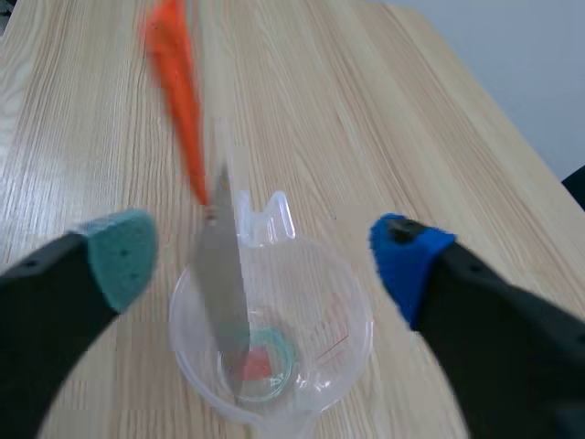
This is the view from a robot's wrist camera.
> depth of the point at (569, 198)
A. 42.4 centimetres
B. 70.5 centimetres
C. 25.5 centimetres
A
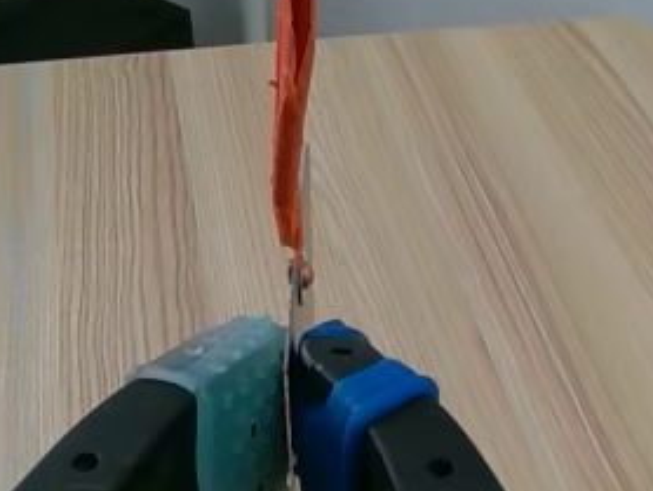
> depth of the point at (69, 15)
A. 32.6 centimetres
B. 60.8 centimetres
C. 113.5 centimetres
C
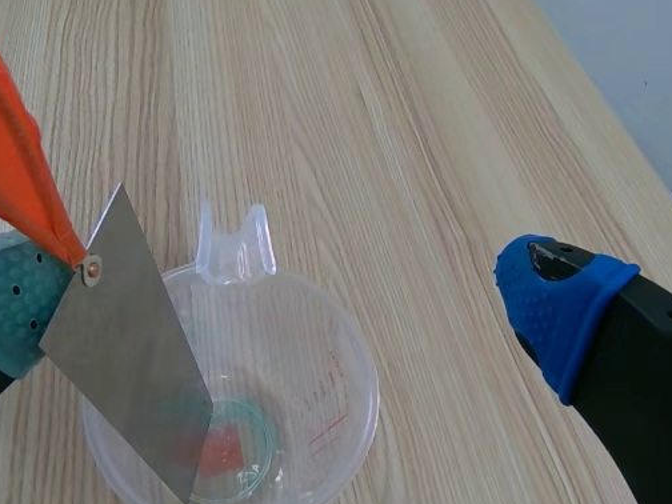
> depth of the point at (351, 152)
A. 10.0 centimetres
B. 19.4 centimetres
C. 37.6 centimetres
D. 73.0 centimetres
C
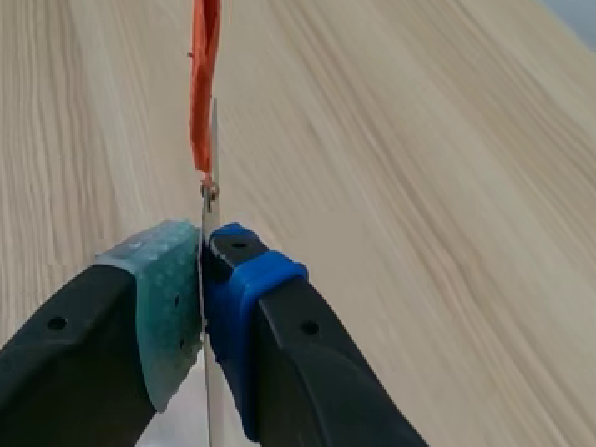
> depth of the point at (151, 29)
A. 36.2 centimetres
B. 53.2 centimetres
B
